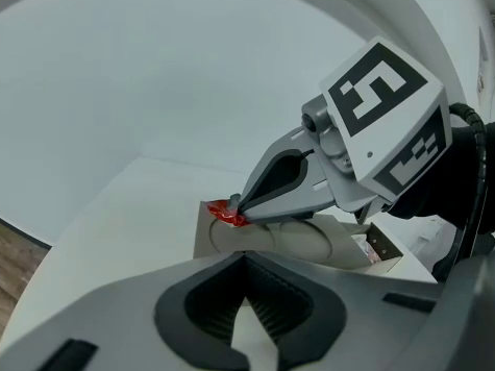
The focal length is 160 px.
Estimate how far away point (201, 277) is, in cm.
6.9
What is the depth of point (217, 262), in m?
0.088
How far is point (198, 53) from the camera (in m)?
0.332
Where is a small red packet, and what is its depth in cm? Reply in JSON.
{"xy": [229, 216], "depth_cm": 15.7}
